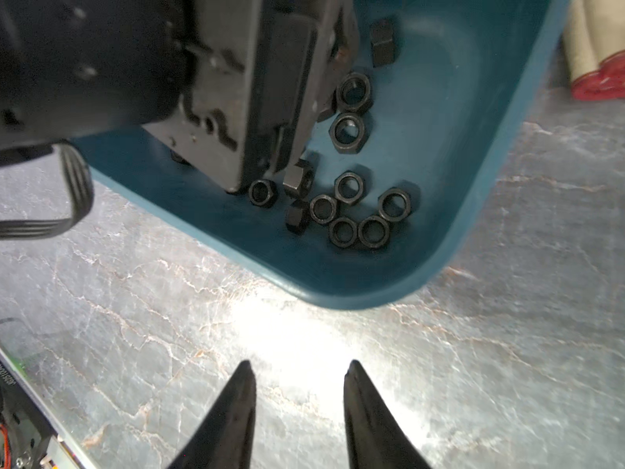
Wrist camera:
[request] how far away is the storage box at (448,101) from the surface at (539,203)
[reply] 68 millimeters
[request] How far into the scene is the storage box at (448,101), counting from the camera?
[reply] 149 millimeters
[request] Compare the surface at (539,203) with the surface at (258,447): which one is closer to the camera?
[reply] the surface at (539,203)
